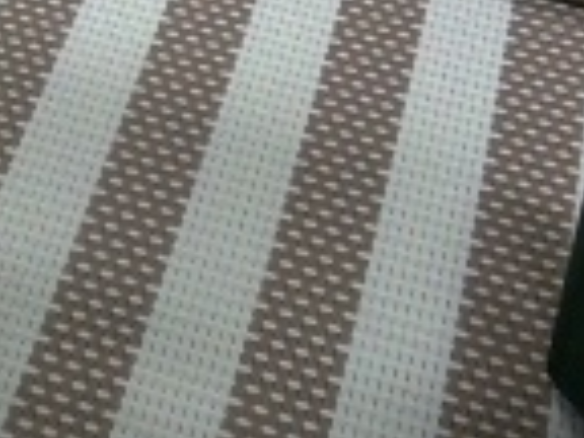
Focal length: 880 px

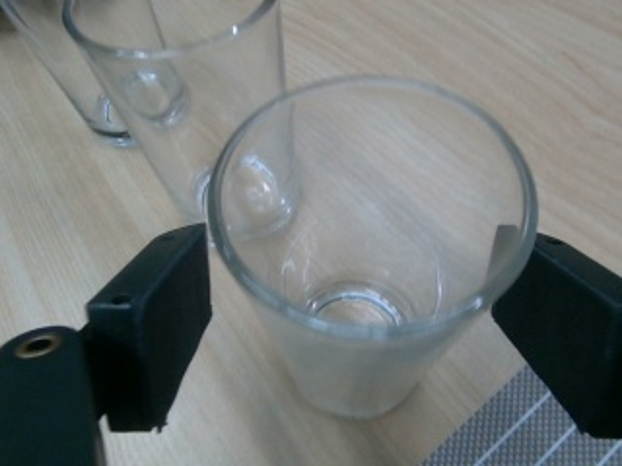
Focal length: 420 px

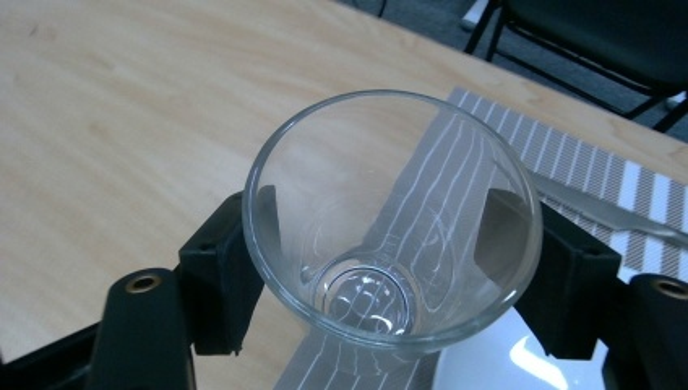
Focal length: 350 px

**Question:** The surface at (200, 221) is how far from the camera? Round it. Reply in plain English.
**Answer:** Its depth is about 24 cm.

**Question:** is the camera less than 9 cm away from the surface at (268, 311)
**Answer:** no

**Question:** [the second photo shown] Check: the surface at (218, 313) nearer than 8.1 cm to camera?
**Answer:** no

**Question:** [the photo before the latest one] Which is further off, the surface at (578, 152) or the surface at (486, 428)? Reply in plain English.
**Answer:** The surface at (578, 152) is farther.

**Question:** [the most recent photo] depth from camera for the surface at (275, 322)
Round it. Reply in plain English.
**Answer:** Estimated at 21 cm.

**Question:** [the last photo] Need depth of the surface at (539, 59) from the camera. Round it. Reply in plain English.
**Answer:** Looks like 117 cm.

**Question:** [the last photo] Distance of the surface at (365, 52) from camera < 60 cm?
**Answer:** yes

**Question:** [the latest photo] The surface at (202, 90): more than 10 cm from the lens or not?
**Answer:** yes

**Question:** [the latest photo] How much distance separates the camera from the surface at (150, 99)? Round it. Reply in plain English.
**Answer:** 29 cm, roughly.

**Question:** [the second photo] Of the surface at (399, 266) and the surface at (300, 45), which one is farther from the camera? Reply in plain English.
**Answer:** It would be the surface at (300, 45).

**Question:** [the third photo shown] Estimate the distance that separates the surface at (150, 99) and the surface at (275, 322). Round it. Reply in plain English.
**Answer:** 21 cm

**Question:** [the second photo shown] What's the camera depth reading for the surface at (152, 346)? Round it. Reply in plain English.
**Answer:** About 7 cm from the camera.

